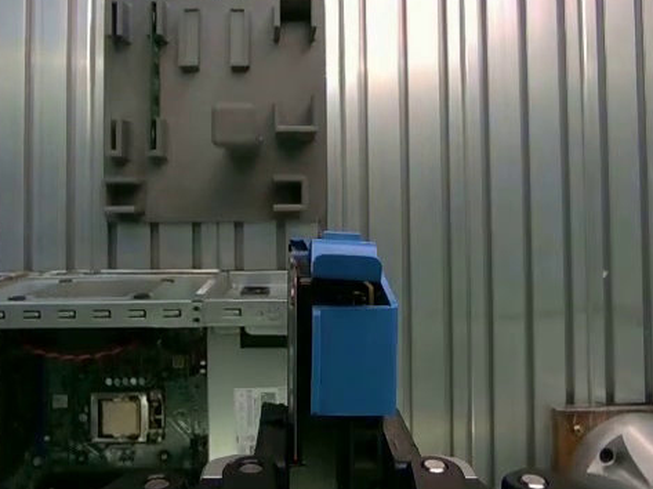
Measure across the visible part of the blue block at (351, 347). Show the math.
Actual size ≈ 1.9 cm
Endpoints: (312, 347), (396, 347)
Apparent size = 396 − 312 = 84 px
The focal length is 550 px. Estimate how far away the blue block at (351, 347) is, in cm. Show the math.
Distance from the camera = focal length × actual size ÷ apparent size = 550 × 1.9 ÷ 84 = 12.4 cm
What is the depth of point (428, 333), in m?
0.521
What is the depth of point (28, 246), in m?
0.511
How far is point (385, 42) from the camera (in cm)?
52.9
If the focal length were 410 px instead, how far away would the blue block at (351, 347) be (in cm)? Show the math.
Distance from the camera = focal length × actual size ÷ apparent size = 410 × 1.9 ÷ 84 = 9.3 cm
